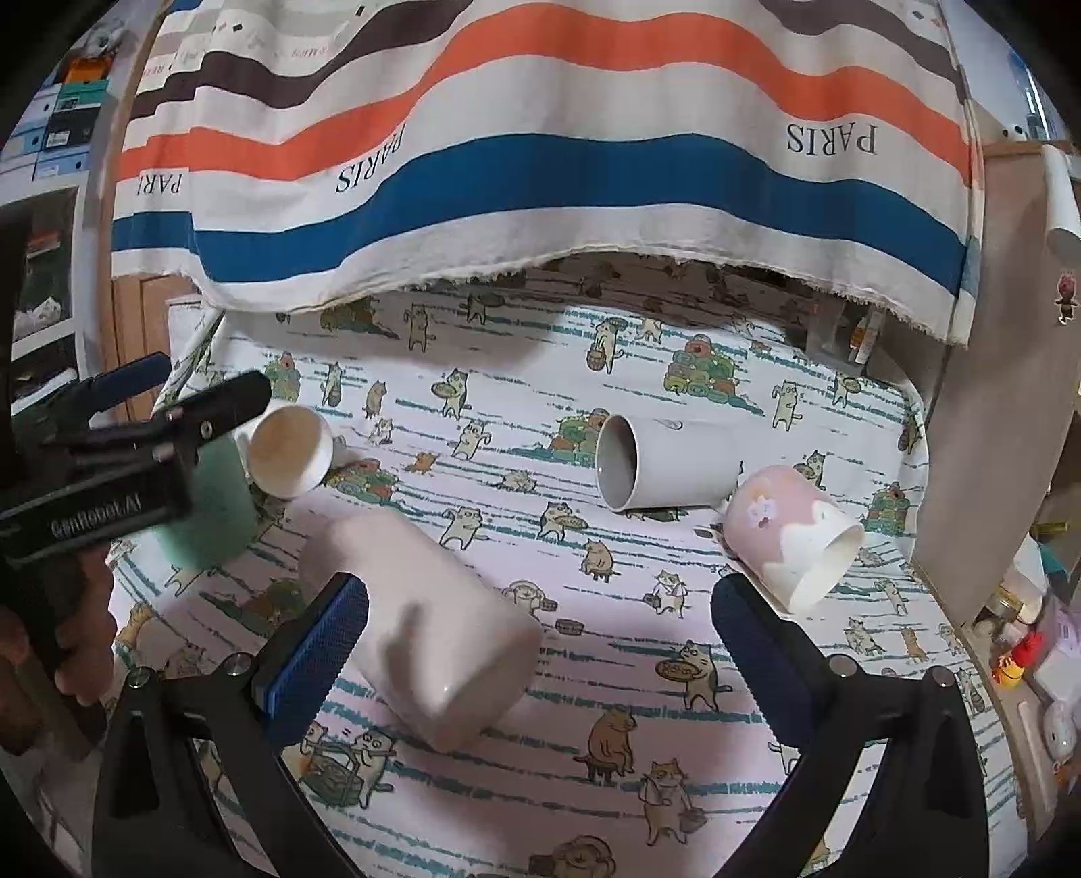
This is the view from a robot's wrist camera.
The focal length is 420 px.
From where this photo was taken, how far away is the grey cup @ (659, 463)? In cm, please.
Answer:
31 cm
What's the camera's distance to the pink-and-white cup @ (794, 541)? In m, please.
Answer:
0.23 m
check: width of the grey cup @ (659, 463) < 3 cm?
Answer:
no
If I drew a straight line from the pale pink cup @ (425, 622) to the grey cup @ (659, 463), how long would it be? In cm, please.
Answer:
22 cm
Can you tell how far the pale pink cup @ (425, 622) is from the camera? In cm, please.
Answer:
15 cm
